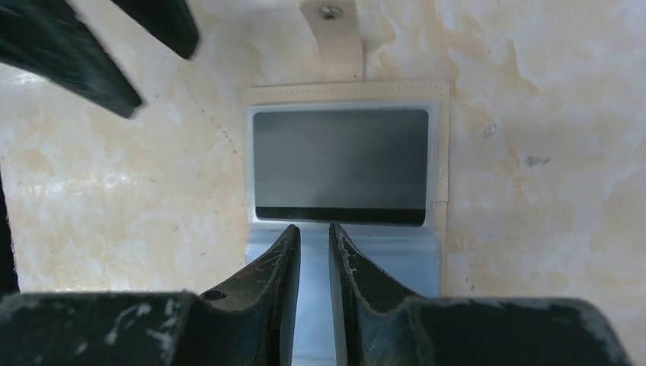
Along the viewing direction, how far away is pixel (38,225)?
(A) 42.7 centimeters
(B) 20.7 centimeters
B
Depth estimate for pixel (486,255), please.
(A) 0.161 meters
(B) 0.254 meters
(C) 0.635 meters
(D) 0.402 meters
A
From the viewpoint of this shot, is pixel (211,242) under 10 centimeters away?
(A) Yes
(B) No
B
